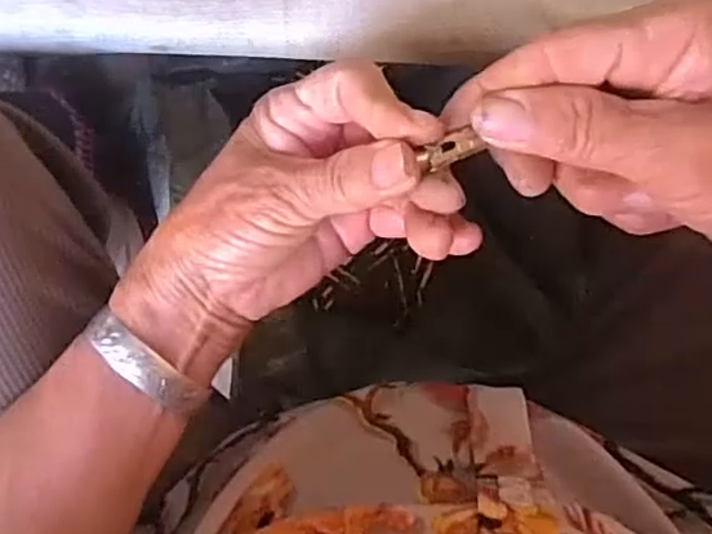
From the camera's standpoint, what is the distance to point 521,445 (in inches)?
14.23

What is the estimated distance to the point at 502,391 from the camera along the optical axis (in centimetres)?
39.5

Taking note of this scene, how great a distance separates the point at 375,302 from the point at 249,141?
0.35 meters

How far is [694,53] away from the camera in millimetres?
221

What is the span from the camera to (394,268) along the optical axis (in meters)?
0.62

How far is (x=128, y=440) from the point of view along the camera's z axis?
0.965ft

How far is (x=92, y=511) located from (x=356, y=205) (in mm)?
161

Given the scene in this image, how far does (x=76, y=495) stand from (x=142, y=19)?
0.696ft

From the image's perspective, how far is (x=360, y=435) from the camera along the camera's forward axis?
373 mm

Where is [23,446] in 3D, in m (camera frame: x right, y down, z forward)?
(-0.135, 0.072, 0.286)

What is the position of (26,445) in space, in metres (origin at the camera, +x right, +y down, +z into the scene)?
(-0.135, 0.072, 0.287)

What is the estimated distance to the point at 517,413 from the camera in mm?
381

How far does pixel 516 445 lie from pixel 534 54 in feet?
0.62

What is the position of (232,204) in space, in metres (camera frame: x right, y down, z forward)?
(-0.048, -0.024, 0.272)

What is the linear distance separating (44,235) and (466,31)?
0.719 ft

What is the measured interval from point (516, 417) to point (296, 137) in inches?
7.14

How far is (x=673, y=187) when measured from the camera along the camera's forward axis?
226 millimetres

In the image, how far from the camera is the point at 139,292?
0.960 ft
